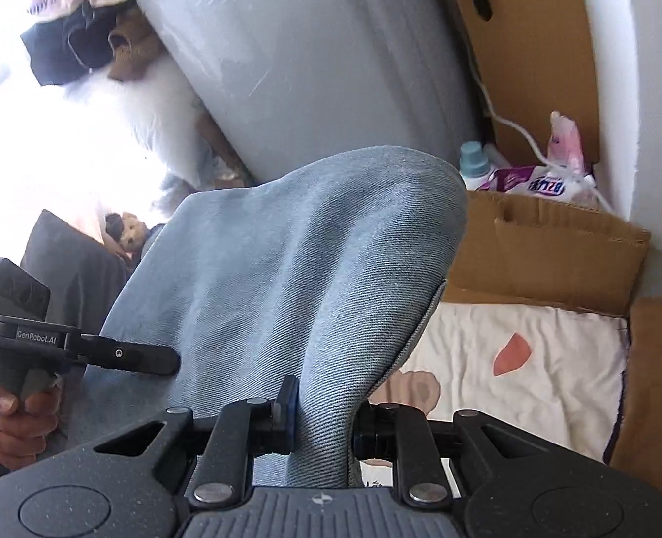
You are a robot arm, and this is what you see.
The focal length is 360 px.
Which of these two is further from the camera: the plastic bag @ column 545, row 183, the detergent bottle @ column 473, row 163?
A) the detergent bottle
B) the plastic bag
A
Which of these two is further from the camera: the point at column 538, row 237, the point at column 84, row 112?
A) the point at column 84, row 112
B) the point at column 538, row 237
A
Which of these two is further from the camera: the point at column 543, row 321, the point at column 390, row 26?
A) the point at column 543, row 321
B) the point at column 390, row 26
A
Which of these two is further from the camera: the point at column 364, row 85, the point at column 279, row 143?
A) the point at column 279, row 143
B) the point at column 364, row 85
A
Which of these two is further from the camera: the grey wrapped mattress @ column 328, row 65, the point at column 170, row 178?
A) the point at column 170, row 178
B) the grey wrapped mattress @ column 328, row 65
A
